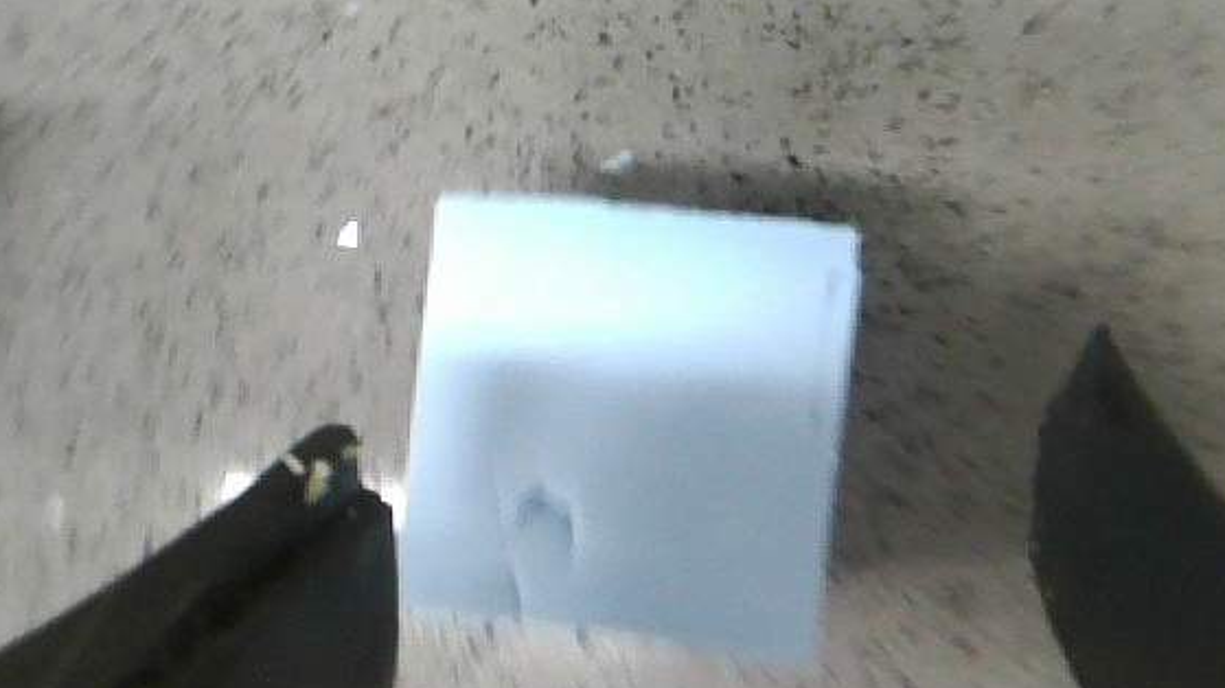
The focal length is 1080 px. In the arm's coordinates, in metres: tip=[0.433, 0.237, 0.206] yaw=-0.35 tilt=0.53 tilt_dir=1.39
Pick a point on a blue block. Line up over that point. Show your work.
Blue block: at (634, 367)
Where the gripper would land: (730, 472)
Offset right in the picture ≈ -0.013 m
Offset up in the picture ≈ 0.015 m
Picture right, in the arm's axes = (cos(yaw), sin(yaw)) = (cos(-0.35), sin(-0.35)) = (0.939, -0.343)
Picture up, in the arm's axes = (-sin(yaw), cos(yaw)) = (0.343, 0.939)
Move = offset right · picture right + offset up · picture up = -0.013 · (0.939, -0.343) + 0.015 · (0.343, 0.939) = (-0.007, 0.019) m
New position = tip + move = (0.433, 0.237) + (-0.007, 0.019) = (0.426, 0.256) m
Distance to move = √((-0.007)² + 0.019²) = 0.02025 m
Already lined up (within 0.02 m)? 0.02025 ≥ 0.02, so no
